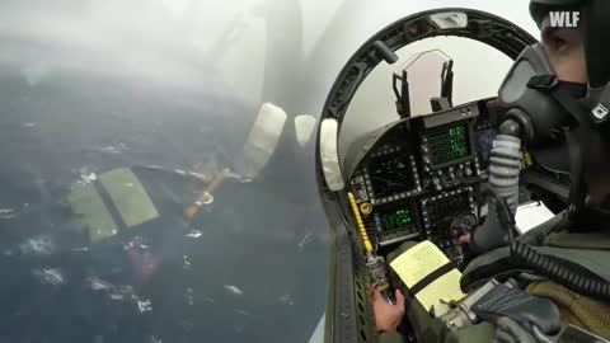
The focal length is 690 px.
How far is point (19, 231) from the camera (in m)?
1.335
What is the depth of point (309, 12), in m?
2.088
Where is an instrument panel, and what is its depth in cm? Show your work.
Position in the image: (425, 178)
Edges: (372, 242), (484, 107)
Apparent size = sqrt((484 - 372)^2 + (242 - 107)^2) = 175 px
Actual size ≈ 51.9 cm
Depth = focal length * actual size / apparent size = 690 * 51.9 / 175 = 204.6 cm
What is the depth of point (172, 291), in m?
1.473
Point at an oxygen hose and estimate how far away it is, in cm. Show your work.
Position in the image: (501, 187)
Edges: (487, 250), (512, 136)
Apparent size = sqrt((512 - 487)^2 + (250 - 136)^2) = 117 px
Actual size ≈ 23.1 cm
Depth = focal length * actual size / apparent size = 690 * 23.1 / 117 = 136.2 cm
